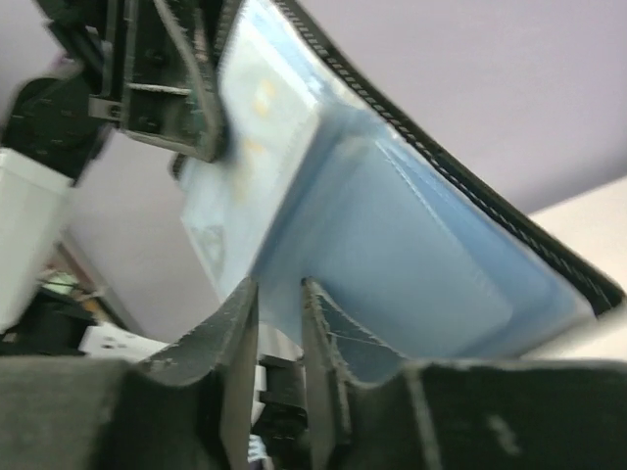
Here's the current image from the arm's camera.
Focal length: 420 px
(1) Is the spot at pixel (x=333, y=228) more distant from the camera than 3 in? Yes or no?
Solution: yes
(2) What is the Euclidean distance between the spot at pixel (x=607, y=239) and the spot at pixel (x=221, y=357) in inches? Tell me briefly.
Solution: Estimated: 30.7 in.
(3) What's the camera depth reading for the spot at pixel (x=121, y=161) in inches? Tell me briefly.
Solution: Roughly 24.4 in from the viewpoint.
(4) How far does the spot at pixel (x=187, y=245) lie from the point of view of this shot in inches? Tell me briefly.
Solution: I'd say 28.2 in.
(5) Measure the straight-line distance from the spot at pixel (x=416, y=73) to the spot at pixel (x=242, y=52). [inches] Tell me briefly.
Solution: Best guess: 22.9 in.
